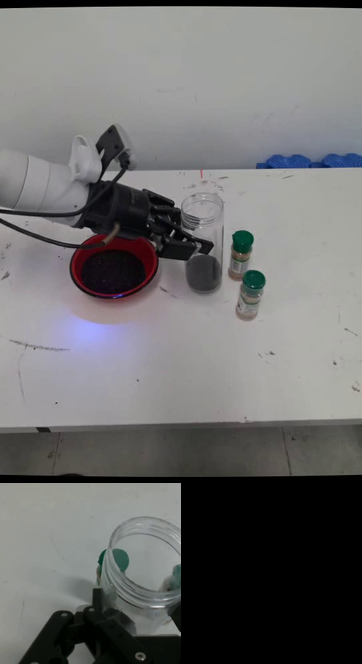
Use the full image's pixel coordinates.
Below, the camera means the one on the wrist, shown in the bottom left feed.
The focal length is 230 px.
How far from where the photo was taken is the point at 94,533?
0.443 m

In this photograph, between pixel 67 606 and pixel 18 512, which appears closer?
pixel 67 606

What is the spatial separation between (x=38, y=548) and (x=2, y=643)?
0.571 ft

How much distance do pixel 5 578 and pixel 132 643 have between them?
0.305 metres

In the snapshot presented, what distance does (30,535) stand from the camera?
42.7cm

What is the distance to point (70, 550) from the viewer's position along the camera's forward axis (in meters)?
0.412

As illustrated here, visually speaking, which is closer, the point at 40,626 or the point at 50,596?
the point at 40,626

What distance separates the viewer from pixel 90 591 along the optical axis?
361 millimetres

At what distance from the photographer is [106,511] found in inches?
19.16

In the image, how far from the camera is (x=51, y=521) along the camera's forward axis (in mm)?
455

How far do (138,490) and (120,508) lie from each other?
0.088 metres

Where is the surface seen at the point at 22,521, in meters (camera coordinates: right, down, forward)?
(-0.131, -0.101, 0.448)

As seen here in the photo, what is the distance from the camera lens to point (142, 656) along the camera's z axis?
96 millimetres

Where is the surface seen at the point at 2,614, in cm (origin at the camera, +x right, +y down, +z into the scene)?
(-12.5, 5.8, 33.0)

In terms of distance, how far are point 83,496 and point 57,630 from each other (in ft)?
1.437

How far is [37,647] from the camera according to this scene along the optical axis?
0.361 ft

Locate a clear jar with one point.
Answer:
(151, 569)

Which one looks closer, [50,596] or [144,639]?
[144,639]
